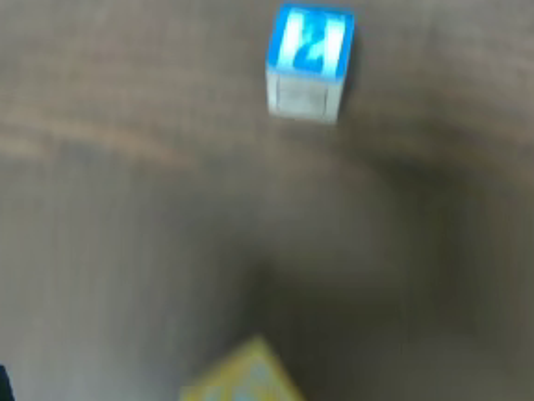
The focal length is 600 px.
Tell me how wide the block located at [314, 28] is.
~1.2 inches.
I'd like the real length of the block located at [314, 28], please.
~1.7 inches.
